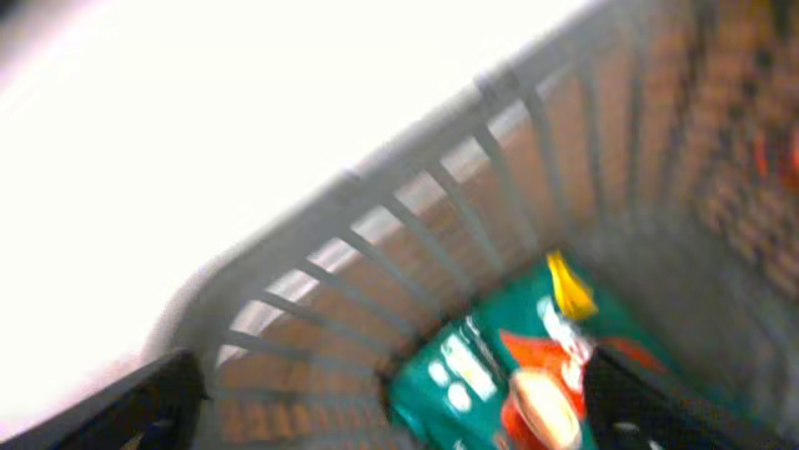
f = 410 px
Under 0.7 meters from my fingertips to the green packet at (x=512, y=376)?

yes

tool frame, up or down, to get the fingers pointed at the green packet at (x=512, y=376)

down

